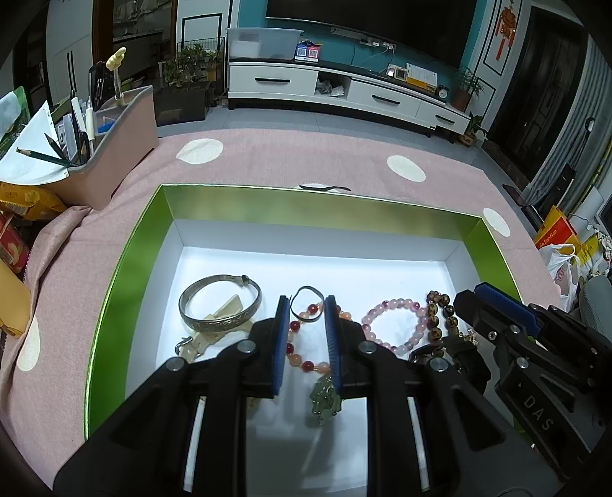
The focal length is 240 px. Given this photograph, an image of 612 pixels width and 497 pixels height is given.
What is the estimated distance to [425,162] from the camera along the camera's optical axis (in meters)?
0.379

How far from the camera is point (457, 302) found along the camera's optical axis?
12.4 centimetres

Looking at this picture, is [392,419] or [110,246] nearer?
[392,419]

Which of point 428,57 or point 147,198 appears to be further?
point 428,57

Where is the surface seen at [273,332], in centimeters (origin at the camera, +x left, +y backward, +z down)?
(1.3, -9.1, 3.7)

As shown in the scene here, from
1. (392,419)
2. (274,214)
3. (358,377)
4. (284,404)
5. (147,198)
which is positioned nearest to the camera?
(392,419)

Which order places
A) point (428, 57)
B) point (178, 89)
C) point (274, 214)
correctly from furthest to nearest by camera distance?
1. point (428, 57)
2. point (178, 89)
3. point (274, 214)

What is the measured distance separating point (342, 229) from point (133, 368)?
0.180m

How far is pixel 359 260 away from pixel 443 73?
2.294 metres

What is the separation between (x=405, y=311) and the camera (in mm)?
187

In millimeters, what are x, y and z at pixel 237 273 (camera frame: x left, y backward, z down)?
(56, -188, 25)

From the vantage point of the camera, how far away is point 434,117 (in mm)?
1548

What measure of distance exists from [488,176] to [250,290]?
2.227 m

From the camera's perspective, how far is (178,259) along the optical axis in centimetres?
18.3

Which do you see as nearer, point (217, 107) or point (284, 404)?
point (284, 404)

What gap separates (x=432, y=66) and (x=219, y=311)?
7.659 ft

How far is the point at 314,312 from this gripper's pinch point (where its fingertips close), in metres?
0.047

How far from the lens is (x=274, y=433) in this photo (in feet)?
0.379

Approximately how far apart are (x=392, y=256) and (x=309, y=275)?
82 mm

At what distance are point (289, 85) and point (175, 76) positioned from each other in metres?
0.844

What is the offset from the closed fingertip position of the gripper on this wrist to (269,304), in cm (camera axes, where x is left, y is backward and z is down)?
(2.8, -4.6, 1.3)

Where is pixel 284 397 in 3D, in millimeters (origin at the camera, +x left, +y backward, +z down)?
(15, -133, 104)

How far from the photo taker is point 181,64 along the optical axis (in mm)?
1110

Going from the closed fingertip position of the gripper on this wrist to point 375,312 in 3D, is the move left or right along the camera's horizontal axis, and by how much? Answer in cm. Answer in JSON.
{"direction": "right", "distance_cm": 5.6}

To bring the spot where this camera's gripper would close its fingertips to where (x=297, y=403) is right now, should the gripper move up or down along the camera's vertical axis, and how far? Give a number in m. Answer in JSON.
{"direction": "down", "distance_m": 0.074}

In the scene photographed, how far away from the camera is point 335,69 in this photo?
1.273 metres

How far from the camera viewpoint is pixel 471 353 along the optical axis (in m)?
0.107
